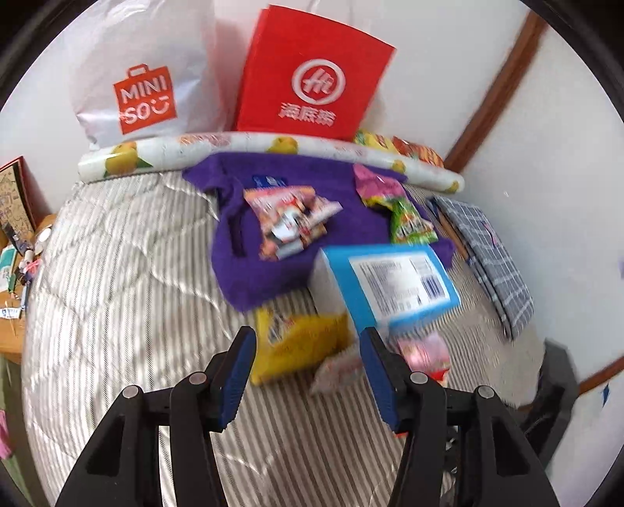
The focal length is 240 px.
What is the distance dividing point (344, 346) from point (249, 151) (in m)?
0.296

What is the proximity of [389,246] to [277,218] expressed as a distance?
0.123m

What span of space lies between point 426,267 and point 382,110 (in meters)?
0.468

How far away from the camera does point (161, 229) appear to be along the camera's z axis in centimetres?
24.1

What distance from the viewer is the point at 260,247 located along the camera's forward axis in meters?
0.262

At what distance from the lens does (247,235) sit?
267 millimetres

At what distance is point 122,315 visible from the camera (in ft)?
0.570

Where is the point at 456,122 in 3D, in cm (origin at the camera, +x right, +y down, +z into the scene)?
(47.3, -47.0, 54.2)

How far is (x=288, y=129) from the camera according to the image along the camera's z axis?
366mm

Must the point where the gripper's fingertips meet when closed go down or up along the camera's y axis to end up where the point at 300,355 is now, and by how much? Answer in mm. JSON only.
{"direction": "down", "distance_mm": 28}

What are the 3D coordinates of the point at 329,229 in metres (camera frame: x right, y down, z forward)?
(0.029, -0.054, 0.315)

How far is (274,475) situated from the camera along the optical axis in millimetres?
139

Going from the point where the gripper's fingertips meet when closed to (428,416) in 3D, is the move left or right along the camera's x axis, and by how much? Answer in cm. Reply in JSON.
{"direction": "right", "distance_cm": 3.6}

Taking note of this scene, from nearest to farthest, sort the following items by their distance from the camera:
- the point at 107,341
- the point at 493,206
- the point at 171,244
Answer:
the point at 107,341 < the point at 171,244 < the point at 493,206

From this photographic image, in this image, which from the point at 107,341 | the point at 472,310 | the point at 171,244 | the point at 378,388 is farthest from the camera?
the point at 472,310

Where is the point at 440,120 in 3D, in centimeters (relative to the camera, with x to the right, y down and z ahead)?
(39.7, -44.9, 53.1)

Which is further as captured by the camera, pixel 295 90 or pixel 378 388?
pixel 295 90

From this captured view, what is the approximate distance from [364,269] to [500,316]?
348 millimetres

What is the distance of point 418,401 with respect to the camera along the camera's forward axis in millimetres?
65

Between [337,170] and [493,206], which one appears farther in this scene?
[493,206]

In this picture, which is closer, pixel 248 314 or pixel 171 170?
pixel 248 314

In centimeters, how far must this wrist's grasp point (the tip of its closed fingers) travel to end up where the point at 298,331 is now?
4.7

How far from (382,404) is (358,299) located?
12.2 cm

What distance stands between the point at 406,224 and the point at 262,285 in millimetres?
216

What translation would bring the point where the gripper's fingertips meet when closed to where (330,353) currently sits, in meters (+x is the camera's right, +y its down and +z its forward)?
(0.017, 0.028, 0.046)

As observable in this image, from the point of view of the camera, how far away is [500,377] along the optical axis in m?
0.264

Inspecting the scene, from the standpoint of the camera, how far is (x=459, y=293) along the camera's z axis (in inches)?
13.22
